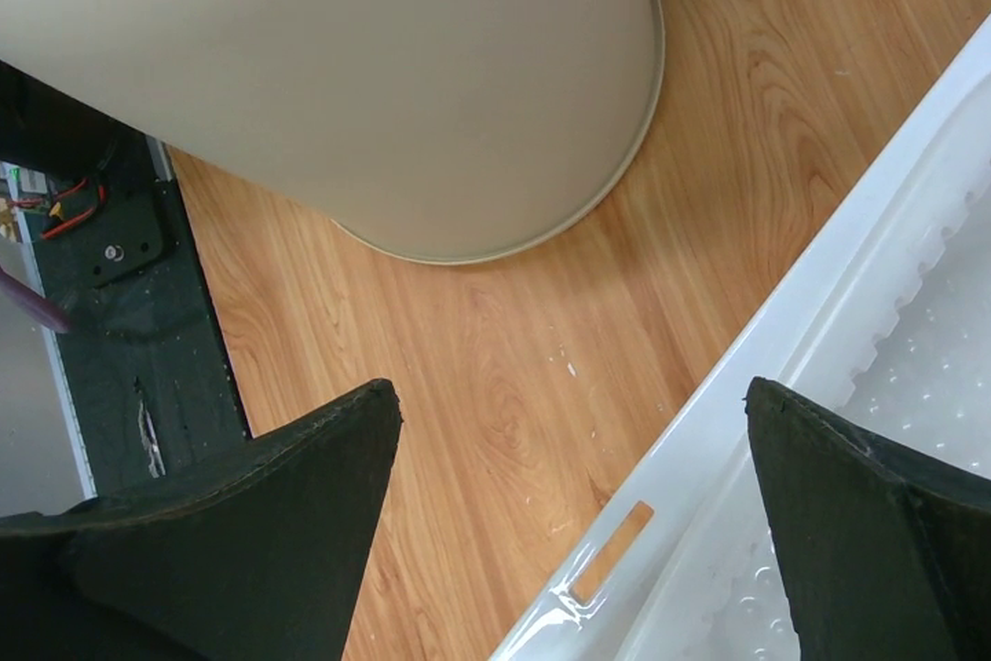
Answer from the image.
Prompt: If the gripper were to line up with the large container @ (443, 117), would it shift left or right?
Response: left

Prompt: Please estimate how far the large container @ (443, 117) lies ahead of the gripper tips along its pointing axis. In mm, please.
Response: 105

